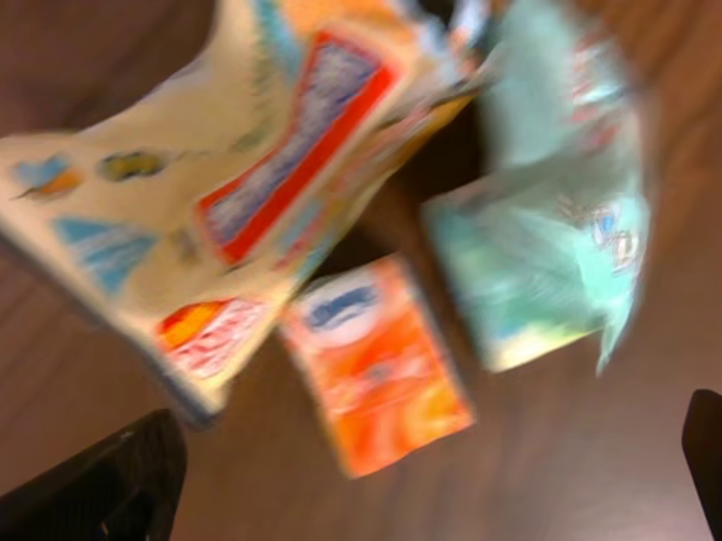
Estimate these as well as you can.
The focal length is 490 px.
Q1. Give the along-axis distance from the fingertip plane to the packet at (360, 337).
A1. The along-axis distance from the fingertips to the packet at (360, 337) works out to 0.085 meters.

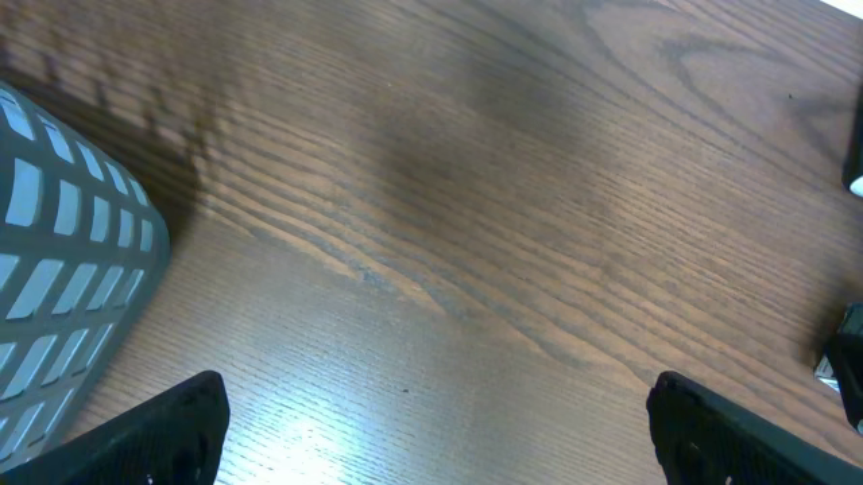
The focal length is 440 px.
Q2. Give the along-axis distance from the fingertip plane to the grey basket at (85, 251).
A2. The along-axis distance from the fingertips to the grey basket at (85, 251) works out to 0.093 meters.

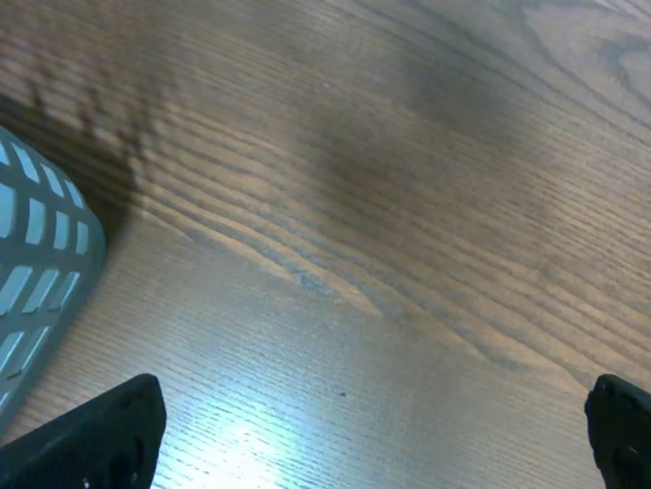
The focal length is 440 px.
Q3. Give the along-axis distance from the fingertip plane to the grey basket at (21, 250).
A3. The along-axis distance from the fingertips to the grey basket at (21, 250) works out to 0.094 meters.

